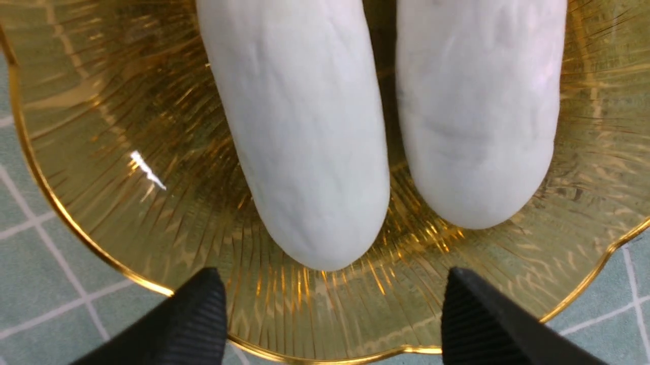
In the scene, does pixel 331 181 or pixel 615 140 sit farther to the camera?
pixel 615 140

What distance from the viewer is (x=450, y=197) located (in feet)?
0.530

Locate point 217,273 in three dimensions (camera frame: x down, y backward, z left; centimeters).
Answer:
(2.1, -11.1, 2.6)

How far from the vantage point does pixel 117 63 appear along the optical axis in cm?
16.9

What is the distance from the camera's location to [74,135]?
15.6 centimetres

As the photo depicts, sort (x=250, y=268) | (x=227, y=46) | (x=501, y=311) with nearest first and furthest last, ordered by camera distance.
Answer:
(x=501, y=311) < (x=227, y=46) < (x=250, y=268)

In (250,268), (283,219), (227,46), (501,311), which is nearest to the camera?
(501,311)

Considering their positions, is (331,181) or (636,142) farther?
(636,142)

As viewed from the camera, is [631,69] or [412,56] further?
[631,69]

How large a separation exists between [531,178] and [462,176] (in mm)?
25

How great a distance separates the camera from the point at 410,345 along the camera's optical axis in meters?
0.176

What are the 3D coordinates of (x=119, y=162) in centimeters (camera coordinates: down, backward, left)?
(-0.9, -16.7, 7.5)

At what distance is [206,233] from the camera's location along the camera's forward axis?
180 millimetres

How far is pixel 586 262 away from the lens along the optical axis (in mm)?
182

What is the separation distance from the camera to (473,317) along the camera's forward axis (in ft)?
0.319

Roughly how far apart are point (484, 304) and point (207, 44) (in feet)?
0.344

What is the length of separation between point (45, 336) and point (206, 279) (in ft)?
0.478

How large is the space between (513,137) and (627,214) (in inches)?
2.85

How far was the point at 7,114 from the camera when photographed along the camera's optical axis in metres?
0.179

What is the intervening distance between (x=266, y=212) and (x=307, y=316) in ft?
0.162

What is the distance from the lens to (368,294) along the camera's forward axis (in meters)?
0.193

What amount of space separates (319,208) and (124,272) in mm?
71

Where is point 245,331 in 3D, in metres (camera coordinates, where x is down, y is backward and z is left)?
(0.053, -0.170, 0.030)
